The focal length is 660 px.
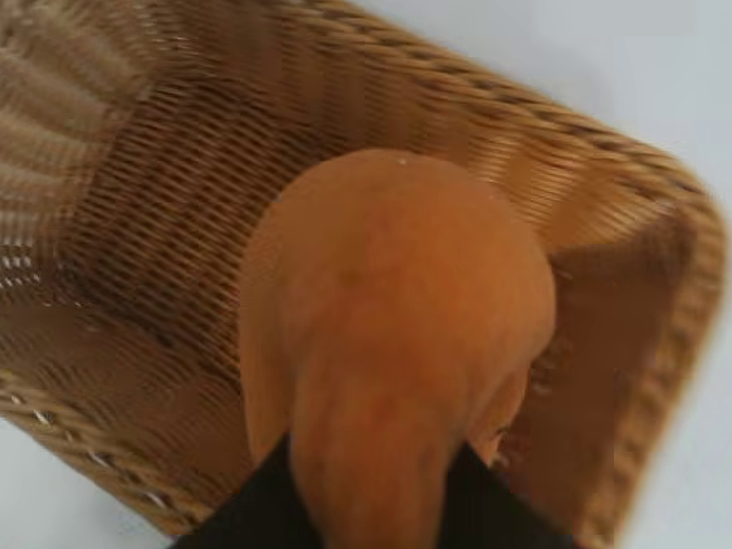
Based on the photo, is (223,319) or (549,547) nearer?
(549,547)

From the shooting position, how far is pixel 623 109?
1.020 feet

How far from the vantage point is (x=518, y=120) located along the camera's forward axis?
23.0cm

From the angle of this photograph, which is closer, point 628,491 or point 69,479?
point 628,491

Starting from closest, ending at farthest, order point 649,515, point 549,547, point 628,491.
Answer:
point 549,547
point 628,491
point 649,515

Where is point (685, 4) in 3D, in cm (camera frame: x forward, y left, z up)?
(31.4, -15.2, 12.8)

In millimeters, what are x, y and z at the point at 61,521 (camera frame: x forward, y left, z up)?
(324, 144, -117)

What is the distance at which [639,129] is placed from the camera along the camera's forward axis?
0.309 meters

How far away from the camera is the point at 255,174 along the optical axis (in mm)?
324

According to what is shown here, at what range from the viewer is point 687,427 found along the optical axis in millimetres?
291

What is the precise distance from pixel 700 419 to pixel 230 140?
0.249 metres

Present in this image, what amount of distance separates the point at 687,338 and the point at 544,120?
0.084 m

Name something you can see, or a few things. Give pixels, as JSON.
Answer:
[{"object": "orange", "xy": [397, 330]}]

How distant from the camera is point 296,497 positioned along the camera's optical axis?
0.262ft

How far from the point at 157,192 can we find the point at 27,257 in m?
0.067

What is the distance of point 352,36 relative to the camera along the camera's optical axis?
238 mm

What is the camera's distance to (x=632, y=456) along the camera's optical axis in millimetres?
205

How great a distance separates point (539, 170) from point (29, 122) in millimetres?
216
